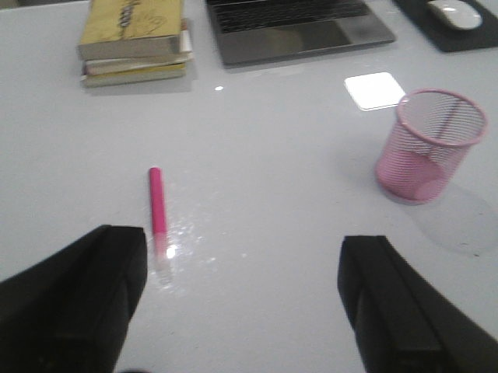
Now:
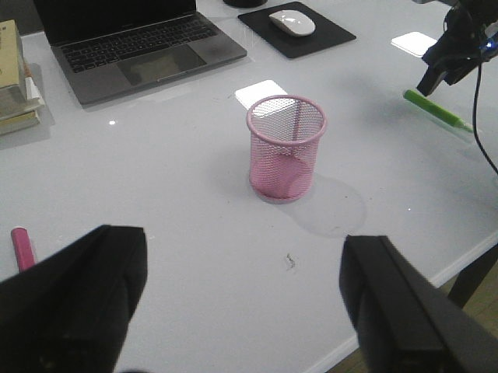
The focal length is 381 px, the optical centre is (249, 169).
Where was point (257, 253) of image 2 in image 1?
hidden
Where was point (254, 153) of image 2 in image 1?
[392, 145]
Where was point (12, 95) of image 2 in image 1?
[170, 45]
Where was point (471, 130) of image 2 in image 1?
out of view
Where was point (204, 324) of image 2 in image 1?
[305, 300]
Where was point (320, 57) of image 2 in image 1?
[480, 57]
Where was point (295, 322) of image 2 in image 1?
hidden
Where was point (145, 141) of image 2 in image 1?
[276, 110]
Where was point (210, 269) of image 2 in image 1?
[319, 249]
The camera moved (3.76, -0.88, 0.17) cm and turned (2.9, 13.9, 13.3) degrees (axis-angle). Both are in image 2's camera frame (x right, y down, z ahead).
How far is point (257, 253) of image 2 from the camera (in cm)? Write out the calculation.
In image 1: hidden, so can't triangulate
Estimated depth ≈ 41.5 cm
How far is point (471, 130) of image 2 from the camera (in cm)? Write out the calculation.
In image 1: out of view, so can't triangulate
Estimated depth ≈ 55.9 cm
